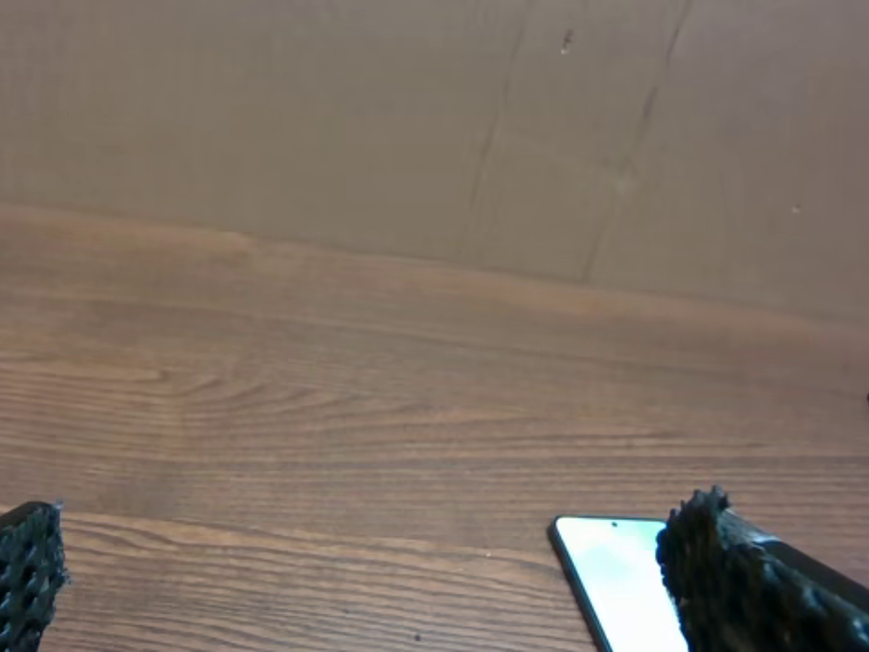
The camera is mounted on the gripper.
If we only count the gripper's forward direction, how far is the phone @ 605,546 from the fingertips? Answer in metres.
0.159 m
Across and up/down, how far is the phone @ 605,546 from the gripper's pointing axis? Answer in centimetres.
Right: 13.9 cm, then down: 17.1 cm
